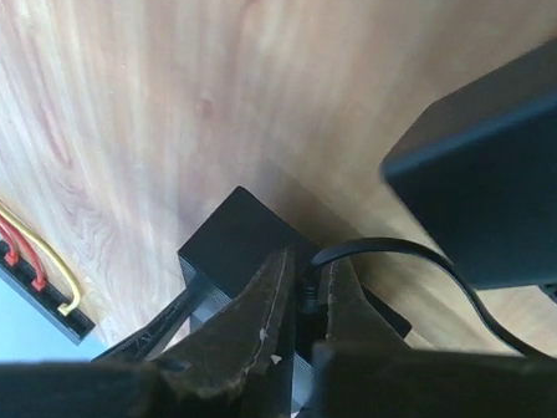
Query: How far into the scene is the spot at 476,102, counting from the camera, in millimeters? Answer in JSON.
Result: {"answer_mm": 89}
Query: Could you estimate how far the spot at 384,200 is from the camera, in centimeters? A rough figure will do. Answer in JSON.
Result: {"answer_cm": 15}
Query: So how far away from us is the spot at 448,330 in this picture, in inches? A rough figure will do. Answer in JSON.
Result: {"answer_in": 7}
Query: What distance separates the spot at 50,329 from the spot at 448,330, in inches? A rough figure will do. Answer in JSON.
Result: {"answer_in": 31}
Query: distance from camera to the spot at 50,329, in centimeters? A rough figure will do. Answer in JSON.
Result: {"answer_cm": 84}
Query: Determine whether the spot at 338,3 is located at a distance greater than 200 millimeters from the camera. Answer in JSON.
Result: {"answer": false}
